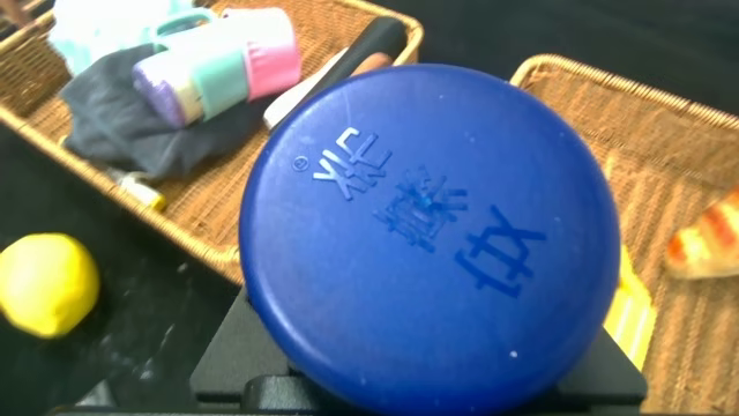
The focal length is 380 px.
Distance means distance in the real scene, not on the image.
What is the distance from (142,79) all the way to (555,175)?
36.6 centimetres

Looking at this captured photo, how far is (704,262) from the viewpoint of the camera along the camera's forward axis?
26.8 cm

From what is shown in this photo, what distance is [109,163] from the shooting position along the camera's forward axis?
35.3 cm

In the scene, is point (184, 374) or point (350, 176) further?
point (184, 374)

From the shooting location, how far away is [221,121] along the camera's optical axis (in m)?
0.366

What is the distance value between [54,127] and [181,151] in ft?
0.664

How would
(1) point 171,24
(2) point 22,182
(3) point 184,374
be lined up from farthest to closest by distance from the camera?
(2) point 22,182, (1) point 171,24, (3) point 184,374

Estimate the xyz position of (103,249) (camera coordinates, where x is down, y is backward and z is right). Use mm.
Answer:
(35, -356, -253)

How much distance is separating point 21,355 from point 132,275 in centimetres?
10.2

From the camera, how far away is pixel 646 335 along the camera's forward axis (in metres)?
0.257

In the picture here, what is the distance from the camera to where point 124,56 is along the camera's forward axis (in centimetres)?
34.6

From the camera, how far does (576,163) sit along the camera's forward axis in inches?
2.49

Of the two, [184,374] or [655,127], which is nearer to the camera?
[184,374]

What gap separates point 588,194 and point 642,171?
35.9cm

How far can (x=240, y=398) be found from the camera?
0.062m

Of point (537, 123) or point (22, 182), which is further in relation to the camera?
point (22, 182)

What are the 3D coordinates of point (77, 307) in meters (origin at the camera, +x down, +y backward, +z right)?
(0.077, -0.298, -0.232)

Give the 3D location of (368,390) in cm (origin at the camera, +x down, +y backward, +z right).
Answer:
(2.4, -5.1, 0.0)

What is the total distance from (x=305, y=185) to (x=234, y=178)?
1.114 feet

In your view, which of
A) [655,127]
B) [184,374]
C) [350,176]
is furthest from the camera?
[655,127]

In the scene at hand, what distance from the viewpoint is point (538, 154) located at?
0.063m

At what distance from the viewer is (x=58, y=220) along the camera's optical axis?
37.4 cm

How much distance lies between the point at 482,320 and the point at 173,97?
34.4 cm
